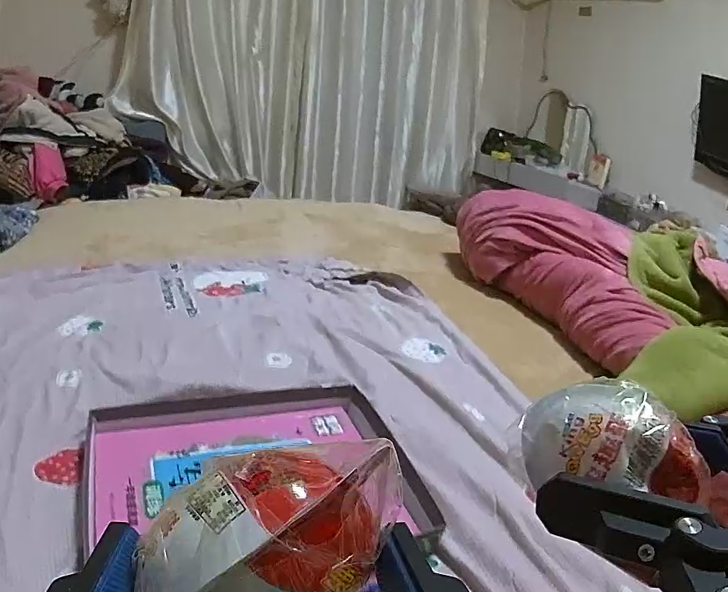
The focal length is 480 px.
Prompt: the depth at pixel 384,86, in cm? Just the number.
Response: 284.0

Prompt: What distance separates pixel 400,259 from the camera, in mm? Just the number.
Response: 1202

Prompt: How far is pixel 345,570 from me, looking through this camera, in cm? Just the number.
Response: 9.4

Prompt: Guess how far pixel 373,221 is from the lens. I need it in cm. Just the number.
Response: 155.8

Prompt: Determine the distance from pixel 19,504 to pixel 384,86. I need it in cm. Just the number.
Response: 296.8

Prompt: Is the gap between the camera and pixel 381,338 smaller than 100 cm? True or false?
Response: true

